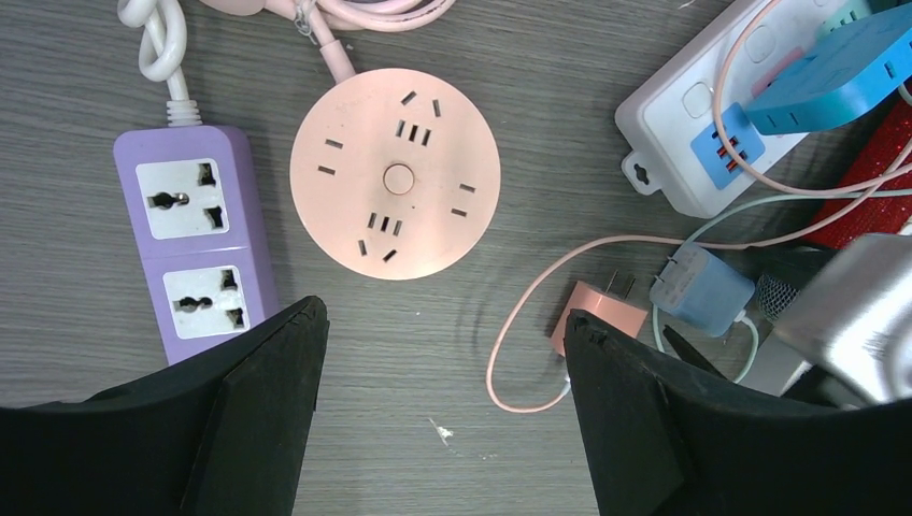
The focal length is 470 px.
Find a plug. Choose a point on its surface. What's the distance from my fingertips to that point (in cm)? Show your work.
Where the fingertips would meet: at (446, 316), depth ≈ 14.9 cm
Plug: at (701, 290), depth ≈ 26.4 cm
Forward = object depth − fingertip depth = 26.4 − 14.9 = 11.5 cm
Right of the fingertips ≈ 14.3 cm
Down from the fingertips ≈ 0.0 cm
Straight-line distance = √(forward² + right² + down²) = √(11.5² + 14.3² + 0.0²) = 18.4 cm
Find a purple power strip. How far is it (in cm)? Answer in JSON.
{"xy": [226, 244], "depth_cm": 21.4}
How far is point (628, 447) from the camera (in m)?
0.096
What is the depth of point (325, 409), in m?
0.277
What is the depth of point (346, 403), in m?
0.279
